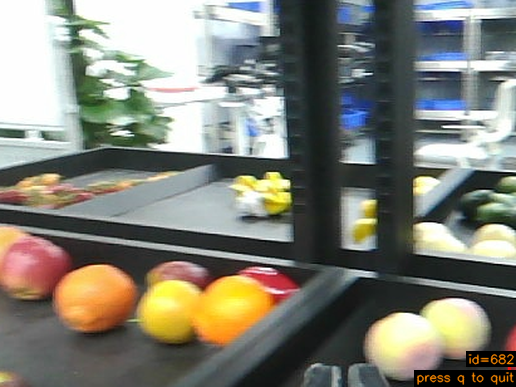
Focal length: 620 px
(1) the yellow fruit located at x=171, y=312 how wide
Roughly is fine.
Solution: Roughly 69mm.
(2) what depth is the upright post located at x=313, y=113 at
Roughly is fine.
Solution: Its depth is about 864mm.
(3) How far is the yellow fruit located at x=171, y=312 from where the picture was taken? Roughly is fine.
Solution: It's about 777mm away.
